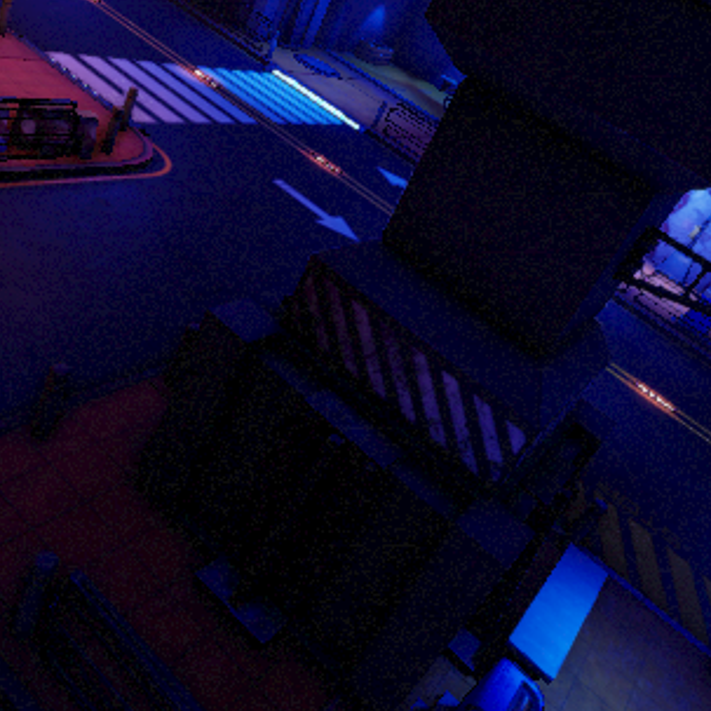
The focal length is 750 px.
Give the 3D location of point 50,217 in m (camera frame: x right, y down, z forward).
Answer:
(-5.56, -2.57, 13.58)

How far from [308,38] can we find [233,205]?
18441 millimetres

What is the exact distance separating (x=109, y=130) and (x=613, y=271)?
12.2 m

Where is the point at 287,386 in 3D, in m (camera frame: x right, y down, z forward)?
(-0.71, 0.29, 7.91)

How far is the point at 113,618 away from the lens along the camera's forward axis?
6478mm

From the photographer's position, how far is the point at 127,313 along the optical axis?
12326mm

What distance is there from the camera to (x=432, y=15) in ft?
21.5

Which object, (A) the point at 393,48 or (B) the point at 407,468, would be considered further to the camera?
(A) the point at 393,48

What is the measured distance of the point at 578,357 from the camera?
8.21 m

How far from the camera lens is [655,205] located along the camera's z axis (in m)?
6.81

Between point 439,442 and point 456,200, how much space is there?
2.44 metres

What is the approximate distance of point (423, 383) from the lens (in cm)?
759

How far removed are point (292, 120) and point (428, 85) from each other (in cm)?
1574

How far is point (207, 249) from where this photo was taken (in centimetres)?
1510

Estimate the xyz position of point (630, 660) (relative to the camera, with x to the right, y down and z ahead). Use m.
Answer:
(3.82, 4.19, 10.72)

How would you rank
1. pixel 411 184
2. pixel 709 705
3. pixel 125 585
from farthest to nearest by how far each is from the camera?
1. pixel 709 705
2. pixel 125 585
3. pixel 411 184

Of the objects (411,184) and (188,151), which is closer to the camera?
(411,184)

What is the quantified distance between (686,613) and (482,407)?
7.54m

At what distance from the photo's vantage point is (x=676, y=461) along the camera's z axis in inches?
654

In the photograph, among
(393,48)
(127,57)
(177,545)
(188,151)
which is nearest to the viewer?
(177,545)

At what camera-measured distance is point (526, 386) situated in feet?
23.7

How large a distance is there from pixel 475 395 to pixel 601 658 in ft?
17.6

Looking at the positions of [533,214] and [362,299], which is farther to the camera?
[362,299]
